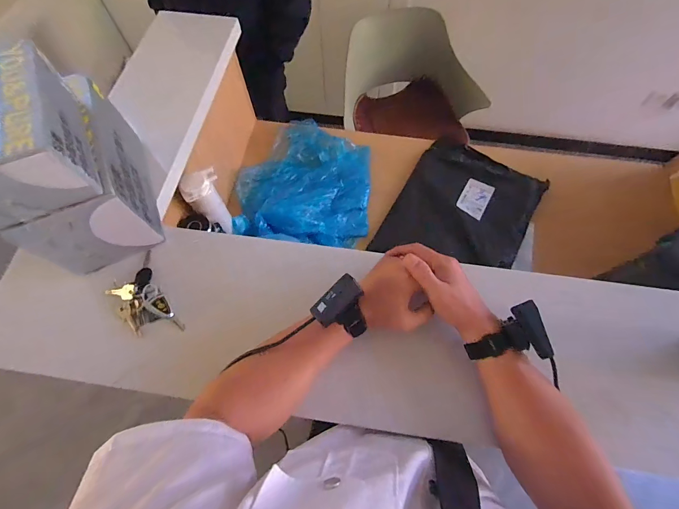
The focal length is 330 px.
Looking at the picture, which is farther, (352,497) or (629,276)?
(629,276)

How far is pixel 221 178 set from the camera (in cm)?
89.3

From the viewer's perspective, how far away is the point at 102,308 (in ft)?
1.700

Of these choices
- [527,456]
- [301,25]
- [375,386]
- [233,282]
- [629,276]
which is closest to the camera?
[527,456]

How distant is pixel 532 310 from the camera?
1.366 feet

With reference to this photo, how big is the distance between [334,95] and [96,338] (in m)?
1.657

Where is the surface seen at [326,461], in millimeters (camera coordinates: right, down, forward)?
(-13, 210, 332)

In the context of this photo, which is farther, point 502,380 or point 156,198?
point 156,198

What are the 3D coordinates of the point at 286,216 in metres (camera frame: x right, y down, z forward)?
(-0.140, -0.100, 0.873)

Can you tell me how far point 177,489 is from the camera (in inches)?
10.56

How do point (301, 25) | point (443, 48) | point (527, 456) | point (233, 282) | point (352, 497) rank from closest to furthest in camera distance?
point (352, 497), point (527, 456), point (233, 282), point (301, 25), point (443, 48)

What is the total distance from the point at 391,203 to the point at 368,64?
0.741 m

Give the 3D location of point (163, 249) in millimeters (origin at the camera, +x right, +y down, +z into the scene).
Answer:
(-293, -8, 547)

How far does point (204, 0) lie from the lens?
89.3cm

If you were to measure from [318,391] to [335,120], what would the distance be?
1.354 m

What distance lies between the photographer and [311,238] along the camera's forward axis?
883 millimetres

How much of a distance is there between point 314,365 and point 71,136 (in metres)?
0.434

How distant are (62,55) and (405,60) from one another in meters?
1.243

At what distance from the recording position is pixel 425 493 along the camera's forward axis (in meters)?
0.339

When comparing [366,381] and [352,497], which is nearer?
[352,497]

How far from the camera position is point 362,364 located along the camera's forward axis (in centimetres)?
48.0

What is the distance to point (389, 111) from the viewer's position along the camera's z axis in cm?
148.2

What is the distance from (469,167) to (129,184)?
87.5 centimetres
